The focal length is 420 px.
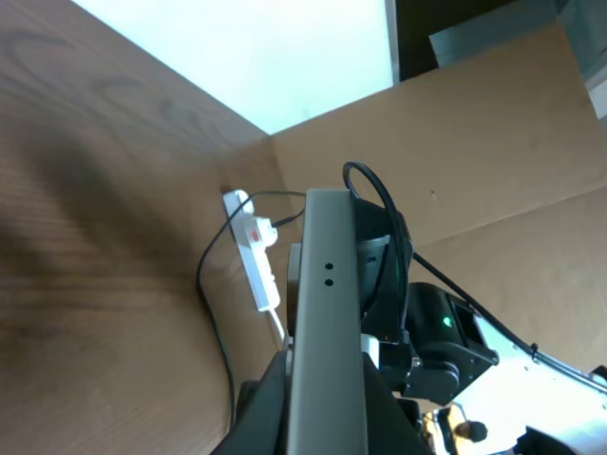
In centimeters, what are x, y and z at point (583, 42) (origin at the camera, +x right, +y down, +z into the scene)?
(187.7, -124.1, 261.7)

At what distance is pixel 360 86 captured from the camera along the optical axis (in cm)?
97.1

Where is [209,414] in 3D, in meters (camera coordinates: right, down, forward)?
(-0.105, 0.211, 0.475)

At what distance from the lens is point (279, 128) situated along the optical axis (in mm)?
1113

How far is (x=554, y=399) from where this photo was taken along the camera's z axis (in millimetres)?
321

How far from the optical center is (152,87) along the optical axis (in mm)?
603

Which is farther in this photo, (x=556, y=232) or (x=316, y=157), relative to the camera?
(x=316, y=157)

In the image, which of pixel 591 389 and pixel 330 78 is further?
pixel 330 78

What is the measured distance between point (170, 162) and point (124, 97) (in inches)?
3.90

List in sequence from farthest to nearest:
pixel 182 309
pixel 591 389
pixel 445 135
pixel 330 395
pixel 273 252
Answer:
1. pixel 445 135
2. pixel 273 252
3. pixel 182 309
4. pixel 591 389
5. pixel 330 395

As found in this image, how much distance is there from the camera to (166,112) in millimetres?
619

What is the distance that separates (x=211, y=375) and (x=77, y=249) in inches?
8.73

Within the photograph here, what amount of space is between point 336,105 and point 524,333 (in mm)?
721

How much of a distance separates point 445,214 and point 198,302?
0.68m

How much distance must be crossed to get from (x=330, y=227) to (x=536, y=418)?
331mm

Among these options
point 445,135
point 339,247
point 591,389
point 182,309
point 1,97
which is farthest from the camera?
point 445,135

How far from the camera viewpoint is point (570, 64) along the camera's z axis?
0.90m

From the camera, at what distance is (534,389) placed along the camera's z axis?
315 mm

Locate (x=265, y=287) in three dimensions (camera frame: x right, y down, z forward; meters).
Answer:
(-0.061, 0.101, 0.704)

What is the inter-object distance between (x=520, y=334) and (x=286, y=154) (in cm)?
73.7

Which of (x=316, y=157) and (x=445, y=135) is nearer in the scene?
(x=445, y=135)

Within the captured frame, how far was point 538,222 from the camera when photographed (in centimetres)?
92.9

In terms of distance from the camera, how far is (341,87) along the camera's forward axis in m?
0.95
